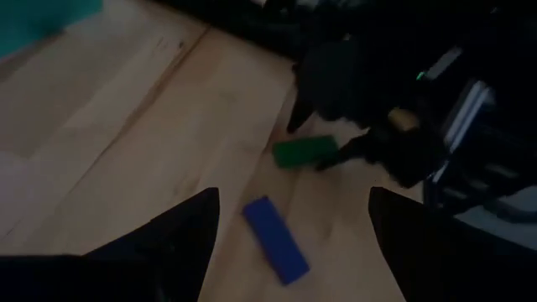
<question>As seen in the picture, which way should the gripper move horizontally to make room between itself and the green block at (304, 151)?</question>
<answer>left</answer>
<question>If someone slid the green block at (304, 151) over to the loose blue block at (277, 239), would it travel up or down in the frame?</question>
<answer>down</answer>
